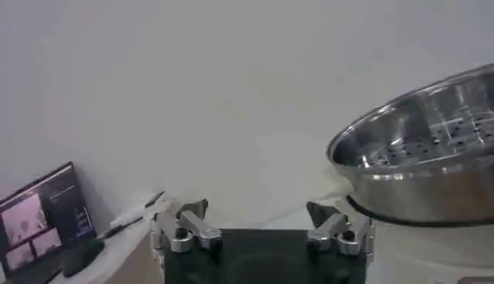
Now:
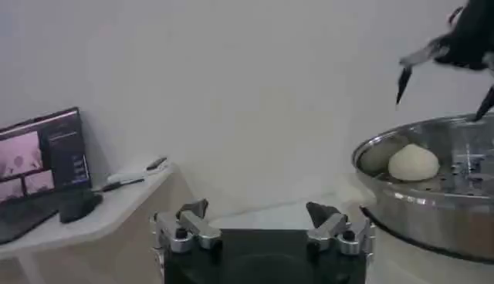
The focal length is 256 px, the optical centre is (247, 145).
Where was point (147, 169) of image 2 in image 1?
[146, 206]
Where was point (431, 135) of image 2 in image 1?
[401, 113]
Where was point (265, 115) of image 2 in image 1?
[249, 129]
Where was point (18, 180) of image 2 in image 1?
[27, 244]
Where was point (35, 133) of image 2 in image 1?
[36, 195]
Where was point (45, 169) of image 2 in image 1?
[50, 228]
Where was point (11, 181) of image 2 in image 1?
[20, 247]
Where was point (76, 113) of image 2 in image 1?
[70, 167]
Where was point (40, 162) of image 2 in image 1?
[44, 222]
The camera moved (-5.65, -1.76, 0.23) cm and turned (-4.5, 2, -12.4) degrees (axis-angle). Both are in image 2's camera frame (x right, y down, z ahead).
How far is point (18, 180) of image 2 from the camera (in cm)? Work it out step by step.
Match in image 1: (27, 244)
Lens distortion: small
Corrected for the turn = (27, 244) rotated by (4.5, -2, 12.4) degrees = (1, 174)
Parallax in x = 1 − 18 = -17 px
Pixels from centre = 1 − 247 = -246 px
Depth = (focal length × move right − pixels from centre × move ahead) / parallax = (256 × (-5.65) − (-246) × 0.23) / (-17) = (-1446.4 − (-56.58)) / (-17) = -1389.82 / (-17) = 81.8 cm
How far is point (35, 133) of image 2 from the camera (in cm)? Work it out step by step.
Match in image 1: (36, 195)
Lens distortion: small
Corrected for the turn = (36, 195) rotated by (4.5, -2, 12.4) degrees = (18, 127)
Parallax in x = 18 − 35 = -17 px
Pixels from centre = 18 − 247 = -229 px
Depth = (focal length × move right − pixels from centre × move ahead) / parallax = (256 × (-5.65) − (-229) × 0.23) / (-17) = (-1446.4 − (-52.67)) / (-17) = -1393.73 / (-17) = 82.0 cm
